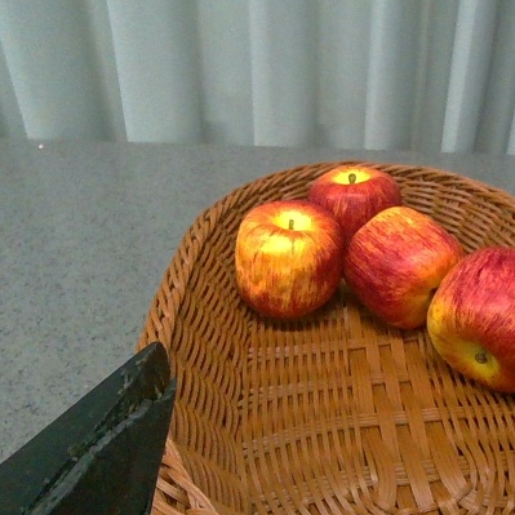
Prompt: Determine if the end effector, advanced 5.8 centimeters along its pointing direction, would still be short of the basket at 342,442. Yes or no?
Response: yes

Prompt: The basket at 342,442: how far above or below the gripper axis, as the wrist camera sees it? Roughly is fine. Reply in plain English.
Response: The up/down move of the end effector in its own frame that lines it up with the basket at 342,442 is 14 centimeters down.

